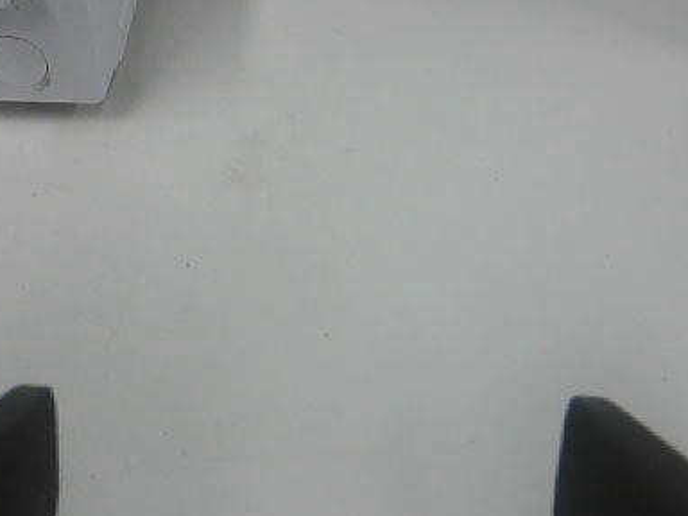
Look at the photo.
Operator: Checking: how far is the round button at (x=15, y=63) from point (x=506, y=172)?
A. 15.3 cm B. 28.5 cm
Robot: B
Operator: Checking: how far is point (x=239, y=15) from point (x=574, y=475)?
A. 79.2 cm B. 53.5 cm C. 117.1 cm
Robot: B
Operator: Checking: how far is point (x=572, y=140) from point (x=604, y=151)?
Robot: 1.9 cm
Operator: Checking: how far is point (x=353, y=33) from point (x=391, y=273)?
A. 6.3 cm B. 21.2 cm C. 11.6 cm
Robot: B
Operator: What's the camera depth reading for the round button at (x=15, y=63)?
A. 28.6 cm B. 49.6 cm C. 86.0 cm
Robot: B
Operator: How far does the camera sit from point (x=239, y=15)?
A. 42.9 cm B. 60.6 cm
Robot: B
Operator: Compare point (x=353, y=33) with point (x=506, y=172): which one is closer to the camera?
A. point (x=506, y=172) B. point (x=353, y=33)
Robot: A
